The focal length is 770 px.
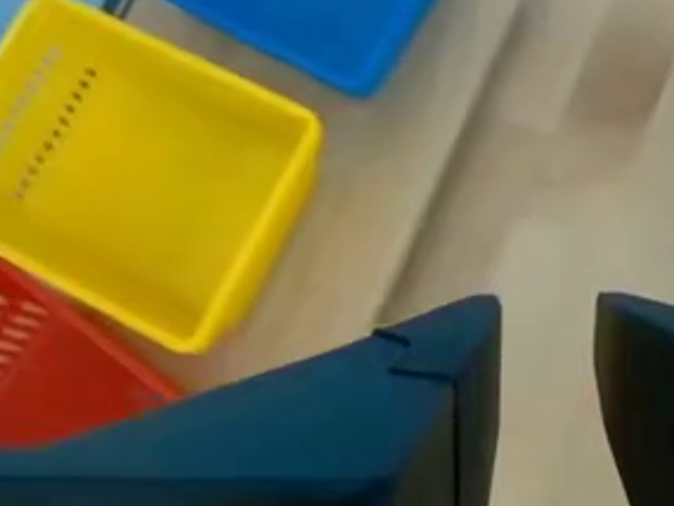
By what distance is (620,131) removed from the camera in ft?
1.356

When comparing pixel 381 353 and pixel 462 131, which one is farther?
pixel 462 131

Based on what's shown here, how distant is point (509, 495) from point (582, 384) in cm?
6.9

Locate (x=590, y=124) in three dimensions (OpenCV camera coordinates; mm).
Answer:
(144, -74, 418)

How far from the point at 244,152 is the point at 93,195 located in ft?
0.251

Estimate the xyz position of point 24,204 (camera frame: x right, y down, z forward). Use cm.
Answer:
(-14.8, -2.4, 39.8)

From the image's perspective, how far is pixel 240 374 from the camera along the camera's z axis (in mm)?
392

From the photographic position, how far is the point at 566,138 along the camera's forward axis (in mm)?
420

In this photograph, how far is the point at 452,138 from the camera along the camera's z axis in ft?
1.286

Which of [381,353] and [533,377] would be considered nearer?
[381,353]

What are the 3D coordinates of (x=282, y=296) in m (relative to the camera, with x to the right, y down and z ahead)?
(-0.025, 0.021, 0.395)

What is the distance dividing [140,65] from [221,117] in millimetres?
44

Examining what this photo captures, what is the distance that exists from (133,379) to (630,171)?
0.281 metres

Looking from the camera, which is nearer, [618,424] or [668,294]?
[618,424]

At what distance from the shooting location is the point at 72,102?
398mm

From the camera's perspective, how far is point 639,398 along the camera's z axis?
0.280 ft

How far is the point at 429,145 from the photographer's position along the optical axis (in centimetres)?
39.4

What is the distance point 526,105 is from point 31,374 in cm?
29.3

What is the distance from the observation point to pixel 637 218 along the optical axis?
403 mm

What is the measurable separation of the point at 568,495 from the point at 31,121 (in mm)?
323

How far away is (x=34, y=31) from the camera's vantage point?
1.259 feet
